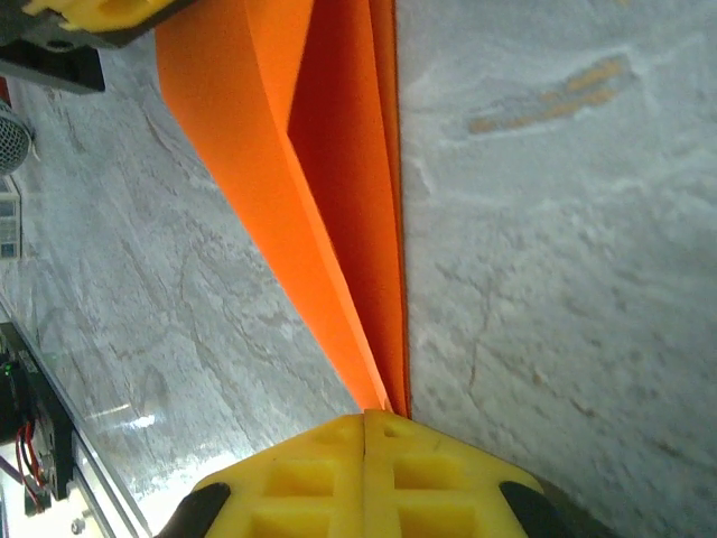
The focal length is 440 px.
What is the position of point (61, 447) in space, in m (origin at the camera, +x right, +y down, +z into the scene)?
(-0.209, 0.124, 0.302)

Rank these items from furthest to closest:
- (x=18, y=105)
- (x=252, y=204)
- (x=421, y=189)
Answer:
(x=18, y=105)
(x=252, y=204)
(x=421, y=189)

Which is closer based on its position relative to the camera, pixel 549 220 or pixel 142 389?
pixel 549 220

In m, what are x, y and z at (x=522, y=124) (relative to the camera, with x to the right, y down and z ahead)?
(0.025, -0.022, 0.067)

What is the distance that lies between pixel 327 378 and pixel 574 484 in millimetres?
56

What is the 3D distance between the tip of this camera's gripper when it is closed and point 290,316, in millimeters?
36

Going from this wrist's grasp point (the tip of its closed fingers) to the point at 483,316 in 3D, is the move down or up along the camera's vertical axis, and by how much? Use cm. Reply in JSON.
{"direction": "up", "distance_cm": 2.7}

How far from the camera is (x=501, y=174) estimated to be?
70mm

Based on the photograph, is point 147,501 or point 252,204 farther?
point 147,501

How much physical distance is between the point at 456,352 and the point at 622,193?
3.8 cm

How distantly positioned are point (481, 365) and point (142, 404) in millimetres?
174

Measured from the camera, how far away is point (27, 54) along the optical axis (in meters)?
0.11

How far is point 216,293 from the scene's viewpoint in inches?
5.43

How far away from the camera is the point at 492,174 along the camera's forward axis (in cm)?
7.1

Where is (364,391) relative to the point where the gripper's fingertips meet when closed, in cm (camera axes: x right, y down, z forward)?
(0.0, -0.9, 0.2)

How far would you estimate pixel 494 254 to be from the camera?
0.07 meters

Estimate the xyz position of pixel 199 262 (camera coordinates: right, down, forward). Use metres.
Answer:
(-0.053, -0.002, 0.143)

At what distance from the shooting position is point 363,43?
0.08 metres

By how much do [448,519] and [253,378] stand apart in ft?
0.27

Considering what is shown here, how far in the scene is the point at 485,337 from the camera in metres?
0.08

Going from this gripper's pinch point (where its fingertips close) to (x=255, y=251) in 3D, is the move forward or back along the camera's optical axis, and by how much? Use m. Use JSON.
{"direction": "forward", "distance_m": 0.027}

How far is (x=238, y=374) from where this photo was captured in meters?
0.14

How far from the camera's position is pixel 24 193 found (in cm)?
31.6

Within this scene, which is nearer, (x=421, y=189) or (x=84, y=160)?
(x=421, y=189)

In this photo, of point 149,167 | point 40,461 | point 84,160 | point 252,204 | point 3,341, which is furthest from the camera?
point 3,341

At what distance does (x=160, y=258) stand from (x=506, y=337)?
0.448 feet

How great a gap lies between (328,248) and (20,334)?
1.427 ft
